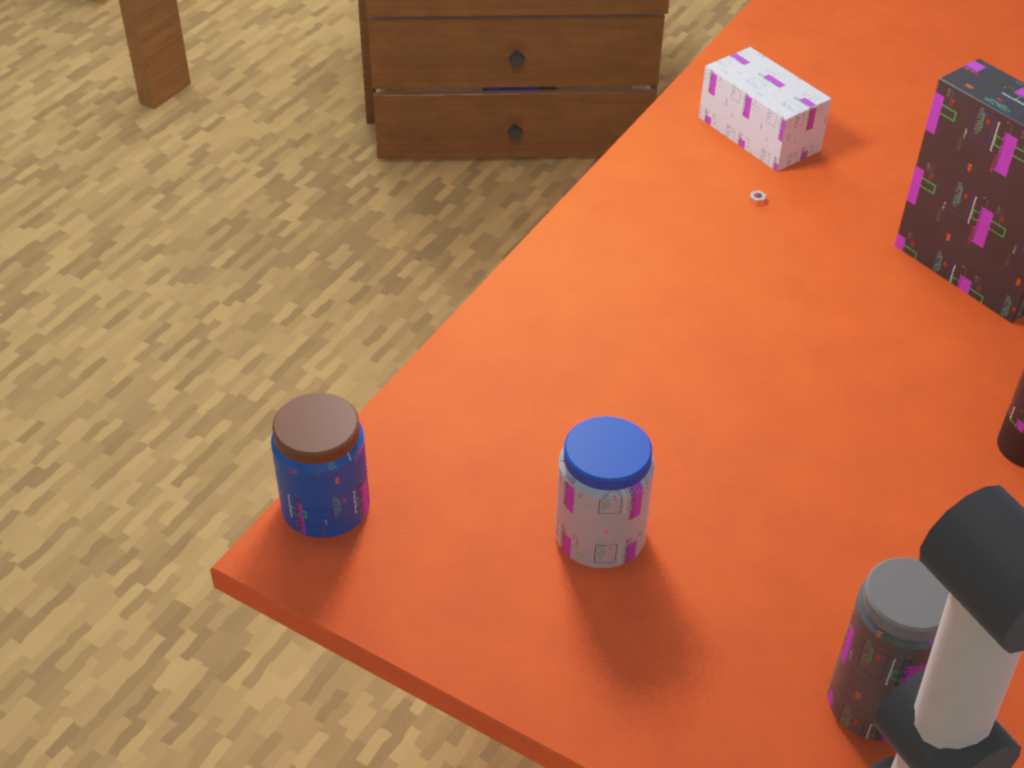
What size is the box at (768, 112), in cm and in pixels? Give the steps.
True size ≈ 16.2 cm
Endpoints: (705, 72), (821, 146)
Size in the image = √((821 − 705)² + (146 − 72)²) = 138 px
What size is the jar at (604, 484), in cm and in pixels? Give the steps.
True size ≈ 13.3 cm
Endpoints: (599, 567), (610, 416)
Size in the image = √((610 − 599)² + (567 − 416)²) = 151 px
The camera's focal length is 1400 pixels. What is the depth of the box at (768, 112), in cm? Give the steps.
Depth = focal length × true size / size in the image = 1400 × 16.2 / 138 = 164.3 cm
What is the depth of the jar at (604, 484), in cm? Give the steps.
Depth = focal length × true size / size in the image = 1400 × 13.3 / 151 = 123.3 cm
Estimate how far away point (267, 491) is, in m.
2.076
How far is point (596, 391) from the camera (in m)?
1.366
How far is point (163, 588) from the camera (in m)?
1.948
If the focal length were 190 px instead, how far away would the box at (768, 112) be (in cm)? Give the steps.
Depth = focal length × true size / size in the image = 190 × 16.2 / 138 = 22.3 cm
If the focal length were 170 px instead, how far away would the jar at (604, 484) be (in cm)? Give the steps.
Depth = focal length × true size / size in the image = 170 × 13.3 / 151 = 15.0 cm
